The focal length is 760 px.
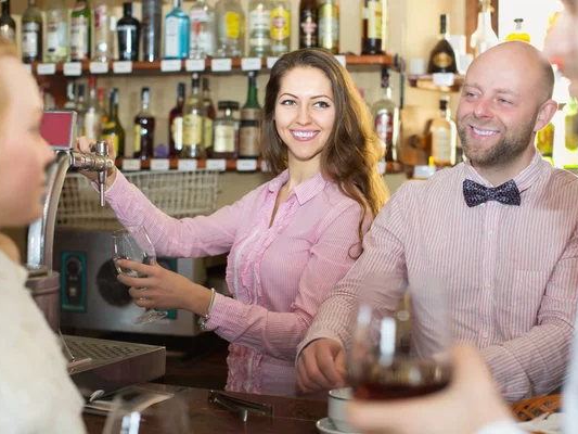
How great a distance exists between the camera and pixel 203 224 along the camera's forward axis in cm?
223

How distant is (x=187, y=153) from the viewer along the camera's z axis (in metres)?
3.42

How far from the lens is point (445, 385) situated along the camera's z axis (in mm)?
616

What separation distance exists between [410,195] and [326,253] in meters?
0.27

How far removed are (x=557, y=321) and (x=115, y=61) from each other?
2.42 meters

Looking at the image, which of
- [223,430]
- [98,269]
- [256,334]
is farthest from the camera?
[98,269]

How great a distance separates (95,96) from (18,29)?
750 mm

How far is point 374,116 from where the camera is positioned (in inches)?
127

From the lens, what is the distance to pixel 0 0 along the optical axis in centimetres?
210

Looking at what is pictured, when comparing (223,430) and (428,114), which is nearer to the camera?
(223,430)

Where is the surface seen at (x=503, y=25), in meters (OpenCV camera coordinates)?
(0.99, -0.89, 3.53)

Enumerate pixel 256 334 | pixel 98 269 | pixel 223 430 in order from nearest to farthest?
1. pixel 223 430
2. pixel 256 334
3. pixel 98 269

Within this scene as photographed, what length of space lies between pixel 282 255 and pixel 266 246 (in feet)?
0.18

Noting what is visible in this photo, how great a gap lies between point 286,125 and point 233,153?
1.32 meters

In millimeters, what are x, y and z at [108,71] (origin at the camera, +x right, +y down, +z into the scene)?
(-807, -654, 3402)

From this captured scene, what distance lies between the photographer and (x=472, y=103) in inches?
75.4

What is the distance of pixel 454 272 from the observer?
6.08ft

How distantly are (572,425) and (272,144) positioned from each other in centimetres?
177

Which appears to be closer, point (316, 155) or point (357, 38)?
point (316, 155)

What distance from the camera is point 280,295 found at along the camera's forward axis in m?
1.99

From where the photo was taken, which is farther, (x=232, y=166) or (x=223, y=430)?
(x=232, y=166)

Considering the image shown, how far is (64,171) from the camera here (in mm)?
1347

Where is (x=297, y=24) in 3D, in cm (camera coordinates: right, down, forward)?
(4, -90, 354)
